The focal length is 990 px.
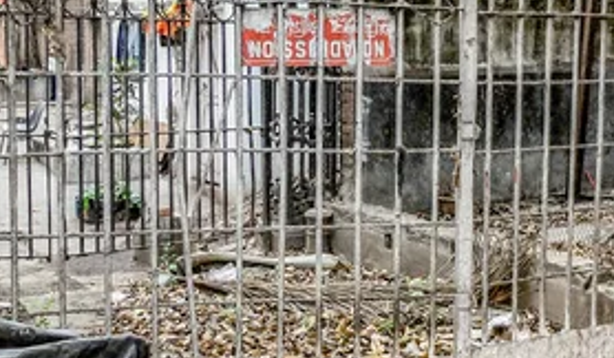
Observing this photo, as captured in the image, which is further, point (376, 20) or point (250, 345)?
point (250, 345)

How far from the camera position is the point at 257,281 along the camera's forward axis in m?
7.64

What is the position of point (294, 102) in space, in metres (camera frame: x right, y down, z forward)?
(-0.12, -0.75, 9.77)

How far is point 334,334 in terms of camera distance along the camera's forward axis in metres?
6.73

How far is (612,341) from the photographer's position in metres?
5.05

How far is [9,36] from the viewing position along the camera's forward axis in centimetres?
397

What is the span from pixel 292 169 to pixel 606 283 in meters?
4.00

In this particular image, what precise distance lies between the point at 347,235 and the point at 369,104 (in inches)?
47.3

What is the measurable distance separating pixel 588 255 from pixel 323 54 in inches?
157

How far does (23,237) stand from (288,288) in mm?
3663

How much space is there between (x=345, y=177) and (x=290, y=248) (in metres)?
0.87

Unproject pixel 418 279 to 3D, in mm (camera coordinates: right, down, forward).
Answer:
(888, 795, 7844)

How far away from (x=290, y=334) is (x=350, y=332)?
41 cm

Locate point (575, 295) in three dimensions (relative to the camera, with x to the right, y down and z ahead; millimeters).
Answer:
(1811, 781, 6613)

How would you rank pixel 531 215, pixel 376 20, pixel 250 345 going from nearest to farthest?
pixel 376 20 → pixel 250 345 → pixel 531 215

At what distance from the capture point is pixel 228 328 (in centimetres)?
712

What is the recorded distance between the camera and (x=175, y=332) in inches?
282

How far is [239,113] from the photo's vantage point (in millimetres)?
4473

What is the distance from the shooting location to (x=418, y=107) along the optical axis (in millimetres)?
9126

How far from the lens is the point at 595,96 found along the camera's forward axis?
951 cm

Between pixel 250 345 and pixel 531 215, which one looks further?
pixel 531 215

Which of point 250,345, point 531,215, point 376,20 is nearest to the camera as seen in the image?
point 376,20
